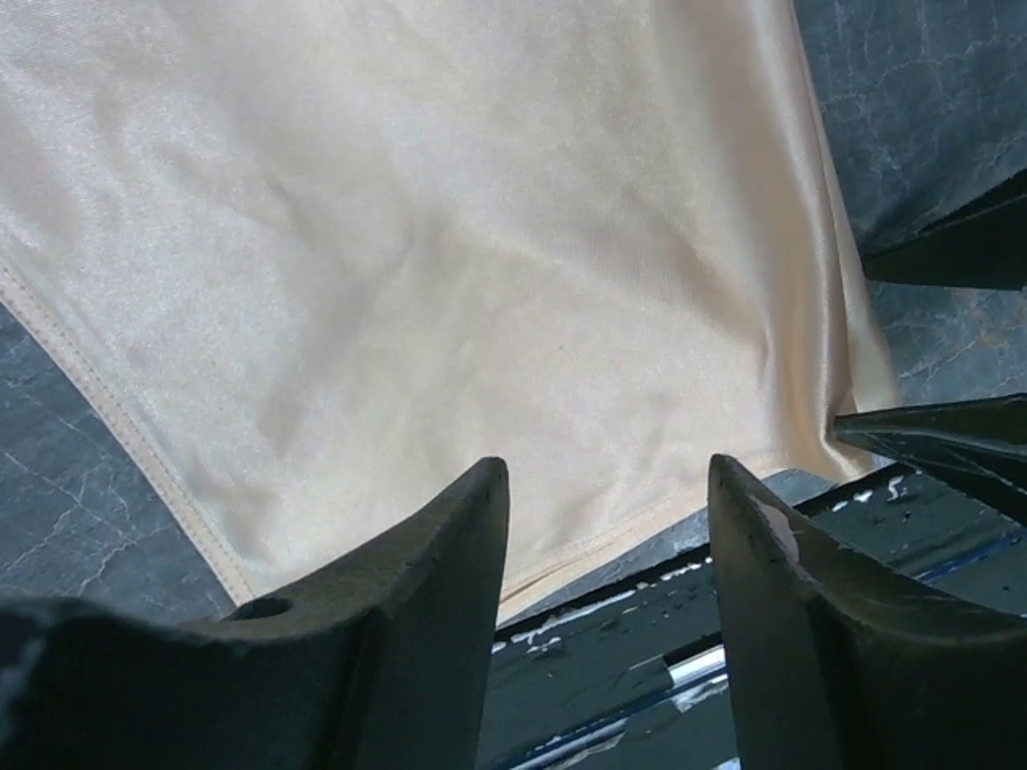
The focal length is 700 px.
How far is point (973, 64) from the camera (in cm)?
26.0
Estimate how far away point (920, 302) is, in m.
0.29
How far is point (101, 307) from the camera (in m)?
0.20
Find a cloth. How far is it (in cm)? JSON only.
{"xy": [389, 239], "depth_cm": 22.1}
